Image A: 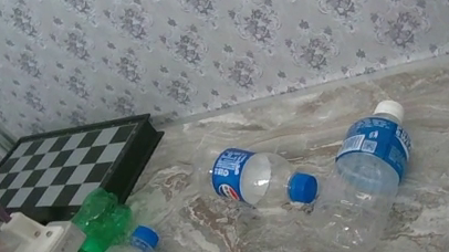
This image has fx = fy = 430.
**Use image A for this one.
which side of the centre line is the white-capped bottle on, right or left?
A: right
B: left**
A

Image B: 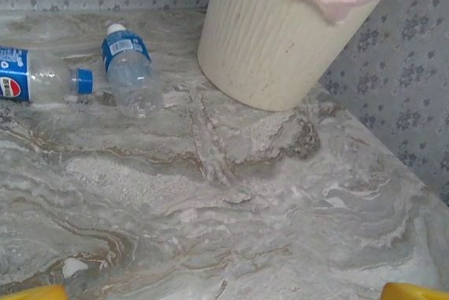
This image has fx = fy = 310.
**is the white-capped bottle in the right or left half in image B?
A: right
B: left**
B

